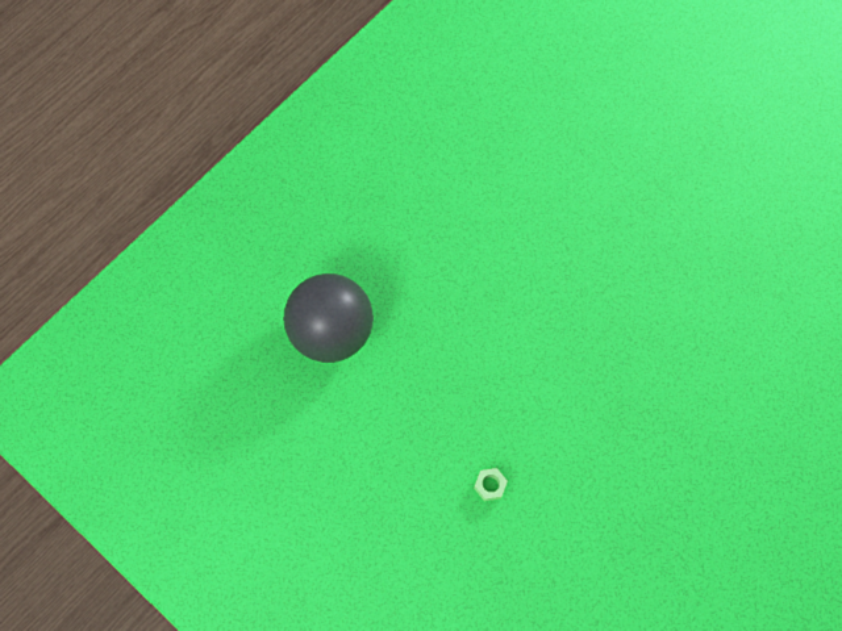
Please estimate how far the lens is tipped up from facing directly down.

21°

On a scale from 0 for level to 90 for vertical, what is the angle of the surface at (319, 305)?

8°

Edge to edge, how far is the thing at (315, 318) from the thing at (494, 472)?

11.7 cm

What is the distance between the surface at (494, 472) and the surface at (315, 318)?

15.9 cm

